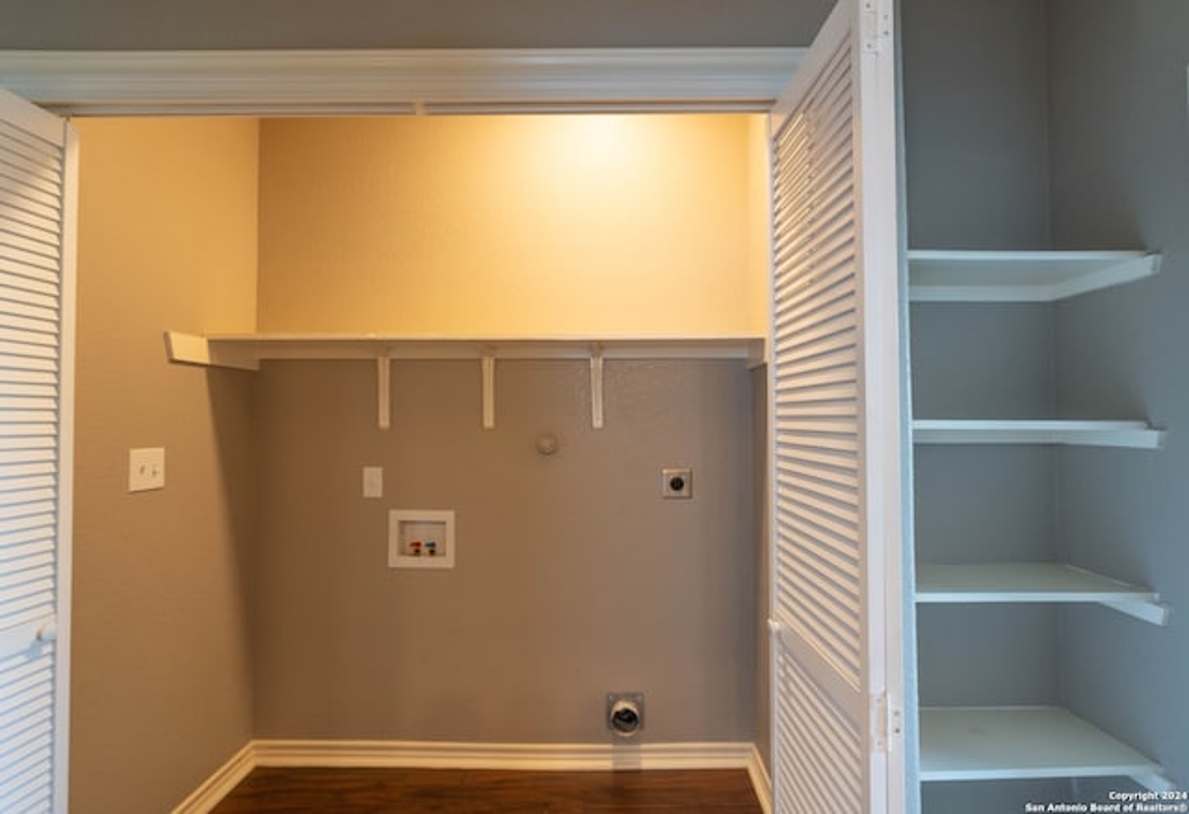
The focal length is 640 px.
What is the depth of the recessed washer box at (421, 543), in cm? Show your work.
Opposite edges: (387, 539), (455, 539)
Real size ≈ 26.6 cm
Apparent size = 455 - 387 = 68 px
Distance = focal length × real size / apparent size = 640 × 26.6 / 68 = 250.4 cm
